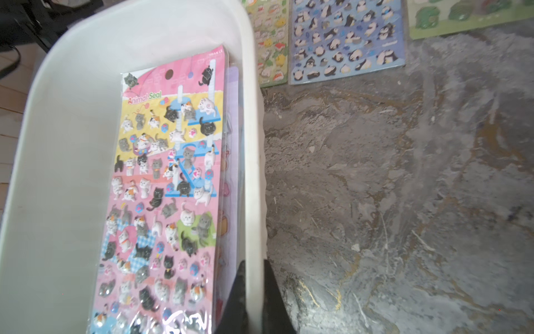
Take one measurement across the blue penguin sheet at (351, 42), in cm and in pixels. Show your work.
Real span ≈ 10.3 cm
Endpoints: (291, 42), (403, 42)
Apparent span = 403 - 291 = 112 px
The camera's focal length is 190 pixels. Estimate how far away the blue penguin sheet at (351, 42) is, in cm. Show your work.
Distance = focal length · real span / apparent span = 190 · 10.3 / 112 = 17.5 cm
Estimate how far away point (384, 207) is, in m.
0.152
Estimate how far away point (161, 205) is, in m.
0.130
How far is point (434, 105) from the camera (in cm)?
14.8
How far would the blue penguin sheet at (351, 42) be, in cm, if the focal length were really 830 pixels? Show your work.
Distance = focal length · real span / apparent span = 830 · 10.3 / 112 = 76.3 cm
